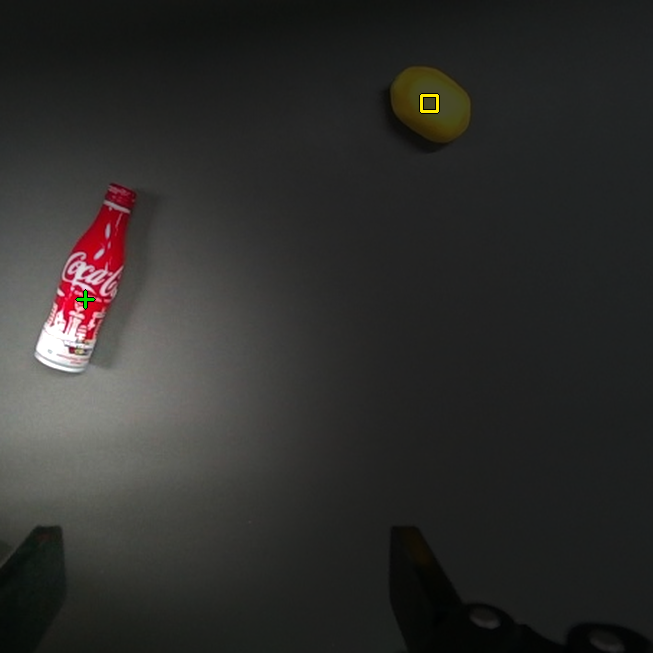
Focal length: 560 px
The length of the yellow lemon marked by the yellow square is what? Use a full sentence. The real-world length of the yellow lemon marked by the yellow square comes to approximately 8.5 cm.
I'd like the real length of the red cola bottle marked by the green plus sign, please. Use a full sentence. The length of the red cola bottle marked by the green plus sign is about 19.5 cm.
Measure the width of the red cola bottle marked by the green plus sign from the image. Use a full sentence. The red cola bottle marked by the green plus sign measures 5.5 cm across.
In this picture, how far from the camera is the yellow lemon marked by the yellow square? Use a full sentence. Judging by eye, the yellow lemon marked by the yellow square is 51.8 cm from the camera.
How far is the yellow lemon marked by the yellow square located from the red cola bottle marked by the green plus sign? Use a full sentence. The Euclidean distance from the yellow lemon marked by the yellow square to the red cola bottle marked by the green plus sign measures 37.8 cm.
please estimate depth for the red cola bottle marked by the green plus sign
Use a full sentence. The camera sees the red cola bottle marked by the green plus sign at a depth of 54.3 cm.
